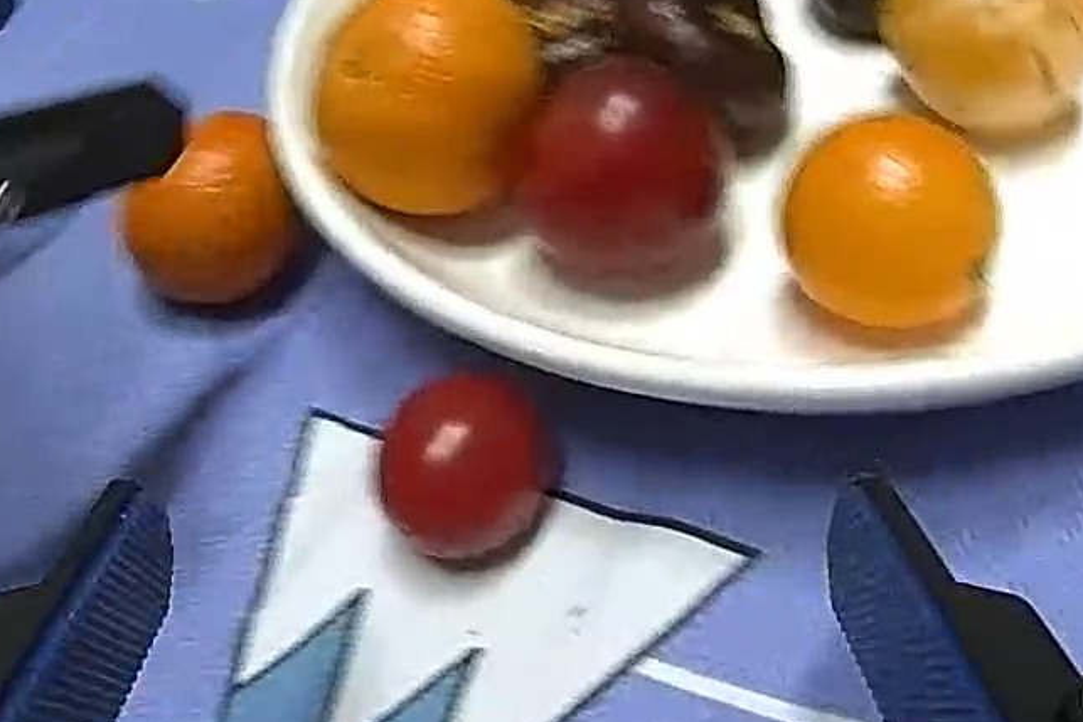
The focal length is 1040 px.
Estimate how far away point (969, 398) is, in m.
0.127
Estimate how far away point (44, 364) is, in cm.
23.1
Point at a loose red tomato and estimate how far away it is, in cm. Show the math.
Pixel: (465, 465)
Edge pixels: (417, 389), (512, 550)
Size in the image = sqrt((512 - 417)^2 + (550 - 389)^2) = 187 px
Real size: about 2.9 cm
Distance = focal length * real size / size in the image = 1040 * 2.9 / 187 = 16.1 cm
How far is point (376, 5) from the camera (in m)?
0.194
